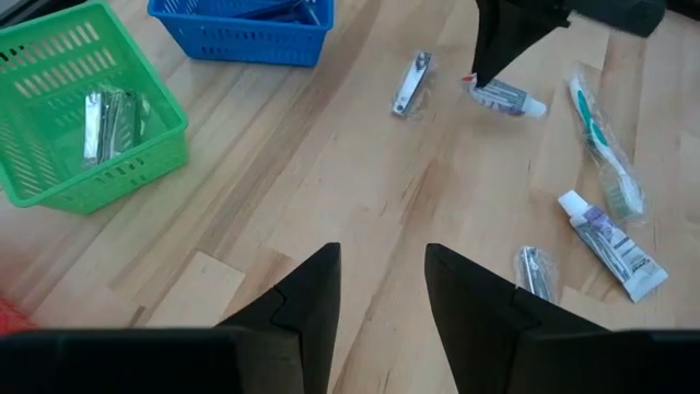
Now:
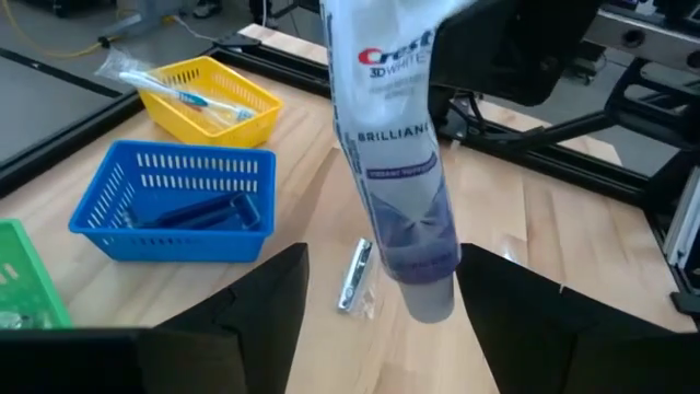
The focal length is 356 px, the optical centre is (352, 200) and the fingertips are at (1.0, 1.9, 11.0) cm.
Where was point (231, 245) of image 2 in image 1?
[292, 45]
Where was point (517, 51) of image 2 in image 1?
out of view
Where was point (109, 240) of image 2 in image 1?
[184, 29]
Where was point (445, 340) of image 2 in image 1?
[489, 153]
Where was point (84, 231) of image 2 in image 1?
[161, 15]
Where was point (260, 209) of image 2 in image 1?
[320, 7]
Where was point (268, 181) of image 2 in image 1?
out of view
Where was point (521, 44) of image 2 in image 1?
out of view
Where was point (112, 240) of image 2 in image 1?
[185, 30]
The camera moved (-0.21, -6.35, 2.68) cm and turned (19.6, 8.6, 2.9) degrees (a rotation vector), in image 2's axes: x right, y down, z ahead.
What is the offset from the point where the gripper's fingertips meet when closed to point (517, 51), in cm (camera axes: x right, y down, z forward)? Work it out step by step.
Match in image 1: out of view, so can't triangulate
Depth by eye ~ 12.2 cm
Right of the camera = (x - centre x) * depth / focal length = (517 - 352) * 12.2 / 356 = 5.7 cm
Down from the camera = (y - centre y) * depth / focal length = (51 - 200) * 12.2 / 356 = -5.1 cm
From the fingertips = (right, down, depth) - fingertips = (5.7, -5.1, 12.2) - (1.0, 1.9, 11.0) = (4.7, -7.0, 1.2) cm
Would the fingertips close on that exact spot? no
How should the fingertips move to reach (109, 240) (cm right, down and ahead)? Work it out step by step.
Match in image 1: (184, 29)
Lens distortion: small
Corrected for the turn = (184, 29) rotated by (-19.6, -8.6, -2.9) degrees = (128, 164)
Disparity in y = 164 - 240 = -76 px
Pixels from centre = 164 - 200 = -36 px
Depth = (focal length * move down - pixels from centre * move ahead) / disparity = (356 * (-6.35) - (-36) * 2.68) / (-76) = (-2260.6 - (-96.48)) / (-76) = -2164.12 / (-76) = 28.5 cm
Right of the camera ~ -19.7 cm
Down from the camera ~ 3.2 cm
From the fingertips = (right, down, depth) - fingertips = (-19.7, 3.2, 28.5) - (1.0, 1.9, 11.0) = (-20.7, 1.3, 17.5) cm
Would the fingertips close on that exact spot? no
